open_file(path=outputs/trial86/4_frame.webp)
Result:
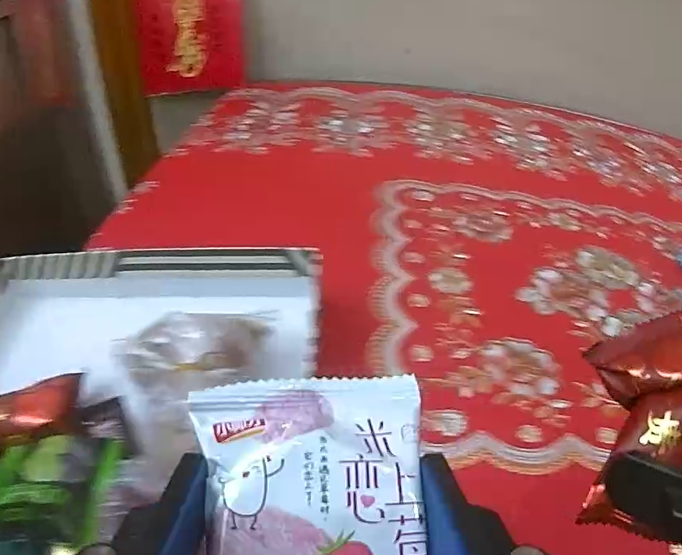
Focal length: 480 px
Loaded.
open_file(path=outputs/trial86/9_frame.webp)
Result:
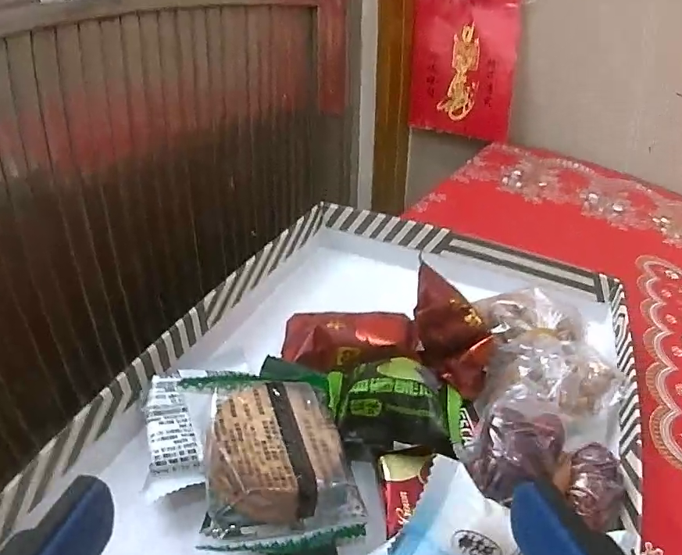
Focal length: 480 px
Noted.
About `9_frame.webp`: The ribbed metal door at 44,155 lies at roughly 33 centimeters from the camera.
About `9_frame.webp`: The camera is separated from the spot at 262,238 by 65 centimeters.
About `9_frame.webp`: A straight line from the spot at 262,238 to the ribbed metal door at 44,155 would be 35 centimeters long.
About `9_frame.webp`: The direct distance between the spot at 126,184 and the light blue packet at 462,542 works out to 41 centimeters.
